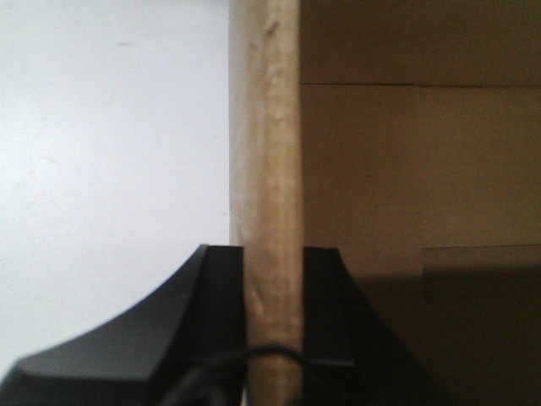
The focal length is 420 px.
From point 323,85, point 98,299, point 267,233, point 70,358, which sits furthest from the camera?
point 98,299

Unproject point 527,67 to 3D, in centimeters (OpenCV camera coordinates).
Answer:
(20.7, -9.1, 32.6)

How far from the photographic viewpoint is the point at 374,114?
0.34 meters

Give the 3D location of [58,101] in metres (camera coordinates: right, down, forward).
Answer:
(-0.213, -0.087, 0.443)

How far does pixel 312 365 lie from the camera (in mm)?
72

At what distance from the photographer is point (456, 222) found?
0.35 meters

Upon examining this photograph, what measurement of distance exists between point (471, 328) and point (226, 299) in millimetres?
310

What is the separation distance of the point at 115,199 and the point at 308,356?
383 mm

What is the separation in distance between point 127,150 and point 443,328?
0.34 metres

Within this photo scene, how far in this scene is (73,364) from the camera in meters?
0.06

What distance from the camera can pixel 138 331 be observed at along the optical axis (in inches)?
2.77

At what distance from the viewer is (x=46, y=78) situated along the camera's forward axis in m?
0.45

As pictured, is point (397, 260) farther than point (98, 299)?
No

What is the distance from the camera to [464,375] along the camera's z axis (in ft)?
1.02

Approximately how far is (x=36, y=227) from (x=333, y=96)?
0.30 metres

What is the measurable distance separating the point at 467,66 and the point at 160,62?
1.020 feet

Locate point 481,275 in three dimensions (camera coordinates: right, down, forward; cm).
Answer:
(18.3, 7.6, 34.8)

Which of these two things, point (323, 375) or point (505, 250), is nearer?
point (323, 375)

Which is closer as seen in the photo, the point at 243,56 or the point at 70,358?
the point at 70,358

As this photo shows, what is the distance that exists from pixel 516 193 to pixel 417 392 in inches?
14.09

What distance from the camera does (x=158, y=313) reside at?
77mm

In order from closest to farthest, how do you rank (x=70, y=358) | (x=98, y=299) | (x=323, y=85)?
1. (x=70, y=358)
2. (x=323, y=85)
3. (x=98, y=299)

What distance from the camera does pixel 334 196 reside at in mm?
331
